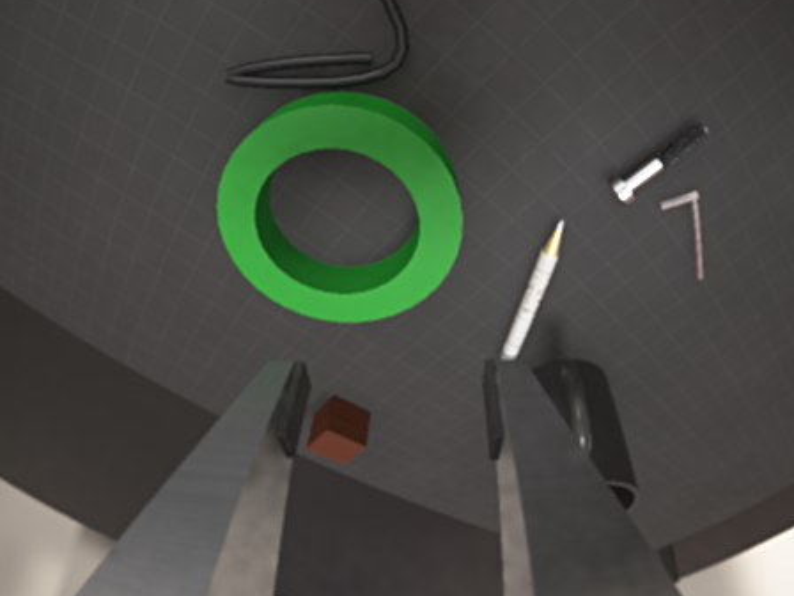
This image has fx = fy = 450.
the roll of tape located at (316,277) L/R of the gripper: Left
the cube observed depth: 29.9 cm
forward gap from the gripper tips along the tool axis to the bolt: 11.1 cm
L/R offset from the fingertips to the bolt: Right: 11.3 cm
the hex key side relative to gripper (left/right): Right
